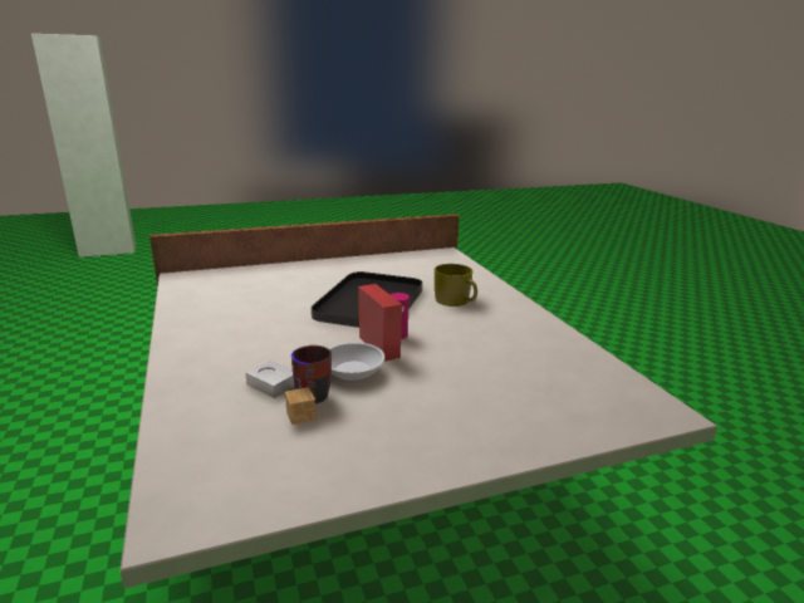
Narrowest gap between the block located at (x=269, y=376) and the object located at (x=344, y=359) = 0.044 m
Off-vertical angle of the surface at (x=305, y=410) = 0°
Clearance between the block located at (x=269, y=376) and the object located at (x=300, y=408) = 0.049 m
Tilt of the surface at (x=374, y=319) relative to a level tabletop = 90°
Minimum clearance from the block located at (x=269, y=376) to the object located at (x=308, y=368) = 0.018 m
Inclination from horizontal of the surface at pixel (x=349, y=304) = 0°
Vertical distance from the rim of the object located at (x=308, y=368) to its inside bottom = 0.072 m
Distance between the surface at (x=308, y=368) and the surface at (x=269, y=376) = 0.108 m
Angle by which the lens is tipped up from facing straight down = 67°
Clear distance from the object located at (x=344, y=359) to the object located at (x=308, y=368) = 0.014 m
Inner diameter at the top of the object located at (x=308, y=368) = 0.059 m
